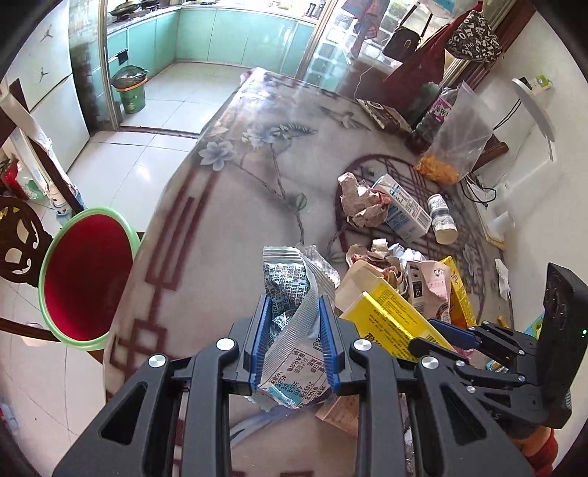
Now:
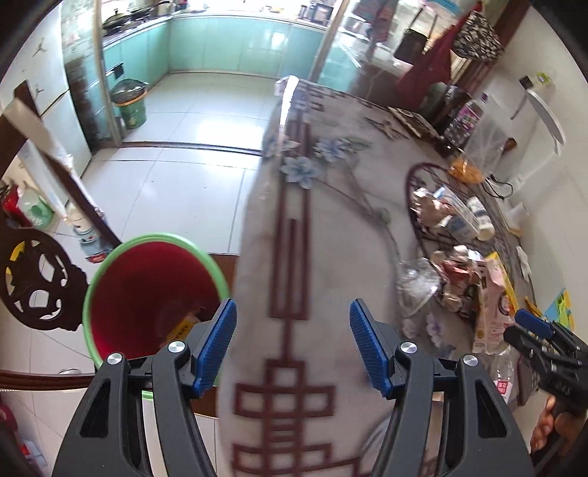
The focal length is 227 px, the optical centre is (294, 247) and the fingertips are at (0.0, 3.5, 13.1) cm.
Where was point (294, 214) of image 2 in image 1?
[194, 193]
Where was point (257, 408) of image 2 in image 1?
[123, 361]
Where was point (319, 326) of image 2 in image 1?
[185, 298]
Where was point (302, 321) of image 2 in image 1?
[171, 291]
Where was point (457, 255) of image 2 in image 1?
[374, 249]
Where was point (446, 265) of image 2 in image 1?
[356, 259]
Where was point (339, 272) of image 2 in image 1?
[220, 250]
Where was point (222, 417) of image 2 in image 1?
[104, 364]
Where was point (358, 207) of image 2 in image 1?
[267, 190]
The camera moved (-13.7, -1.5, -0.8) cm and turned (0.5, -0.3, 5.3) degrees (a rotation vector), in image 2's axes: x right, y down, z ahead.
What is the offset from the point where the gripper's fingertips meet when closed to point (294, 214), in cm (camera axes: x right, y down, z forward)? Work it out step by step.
Match in image 1: (194, 193)
Lens distortion: too large to triangulate
Depth by eye ≈ 28.4 cm
Right of the camera = (x − centre x) × depth ÷ focal length = (294 − 294) × 28.4 ÷ 227 = 0.0 cm
Down from the camera = (y − centre y) × depth ÷ focal length = (214 − 247) × 28.4 ÷ 227 = -4.1 cm
From the fingertips = (right, down, depth) − fingertips = (0.0, -4.1, 28.4) − (0.0, 3.5, 13.1) = (0.0, -7.6, 15.3) cm
Between the fingers? no
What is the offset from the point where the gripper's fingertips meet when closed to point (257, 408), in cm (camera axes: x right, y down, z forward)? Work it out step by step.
Match in image 1: (123, 361)
Lens distortion: too large to triangulate
Depth by eye ≈ 17.6 cm
Right of the camera ≈ -3.6 cm
Down from the camera ≈ 15.6 cm
From the fingertips = (right, down, depth) − fingertips = (-3.6, 15.6, 17.6) − (0.0, 3.5, 13.1) = (-3.6, 12.1, 4.5) cm
Between the fingers? no
